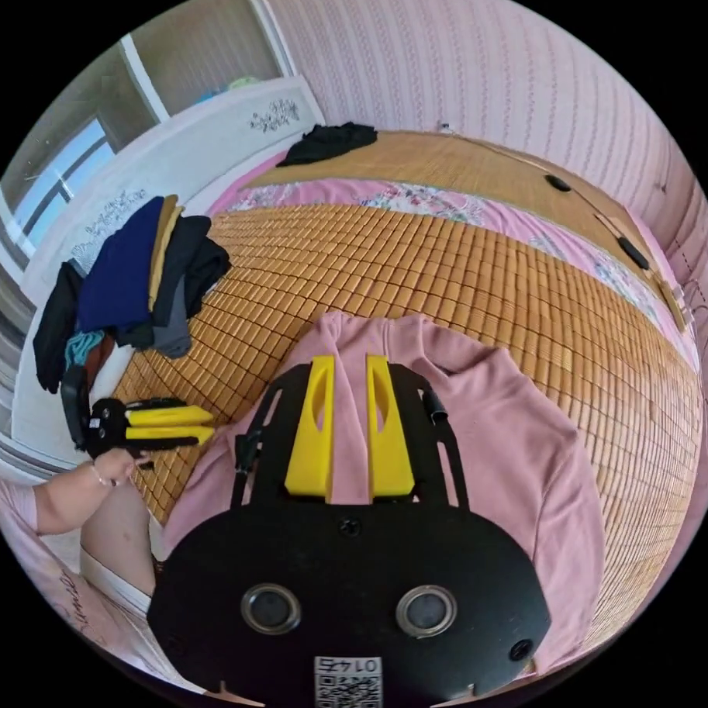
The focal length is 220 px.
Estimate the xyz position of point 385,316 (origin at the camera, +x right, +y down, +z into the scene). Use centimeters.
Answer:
(4.9, -6.0, 33.9)

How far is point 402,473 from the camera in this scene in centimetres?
6.1

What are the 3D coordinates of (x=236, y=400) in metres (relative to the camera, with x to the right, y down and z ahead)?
(-0.190, 0.074, 0.316)

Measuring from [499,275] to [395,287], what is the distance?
201 mm

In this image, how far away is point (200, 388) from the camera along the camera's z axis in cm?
33.8

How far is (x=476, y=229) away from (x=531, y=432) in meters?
0.42

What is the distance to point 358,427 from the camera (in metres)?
0.26

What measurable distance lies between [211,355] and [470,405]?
444 millimetres

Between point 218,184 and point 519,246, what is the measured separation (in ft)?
4.00

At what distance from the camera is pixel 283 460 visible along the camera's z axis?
0.07 meters

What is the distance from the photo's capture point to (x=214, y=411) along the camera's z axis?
12.33 inches

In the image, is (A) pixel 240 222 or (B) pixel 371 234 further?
(A) pixel 240 222

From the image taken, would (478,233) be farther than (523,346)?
Yes

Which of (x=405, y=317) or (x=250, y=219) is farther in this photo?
(x=250, y=219)

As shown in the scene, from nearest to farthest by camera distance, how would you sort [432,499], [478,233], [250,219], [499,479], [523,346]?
[432,499], [499,479], [523,346], [478,233], [250,219]

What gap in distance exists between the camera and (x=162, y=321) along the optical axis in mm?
357

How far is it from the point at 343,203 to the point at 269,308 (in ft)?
1.25

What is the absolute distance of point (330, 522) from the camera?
0.04 metres

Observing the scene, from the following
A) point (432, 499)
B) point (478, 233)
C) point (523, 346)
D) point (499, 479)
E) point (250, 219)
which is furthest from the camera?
point (250, 219)

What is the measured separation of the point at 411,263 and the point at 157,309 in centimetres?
53.3

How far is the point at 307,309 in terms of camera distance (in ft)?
1.21

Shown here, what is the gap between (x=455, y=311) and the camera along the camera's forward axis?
31.9 centimetres

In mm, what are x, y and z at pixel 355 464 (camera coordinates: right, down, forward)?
(2, 136, 247)
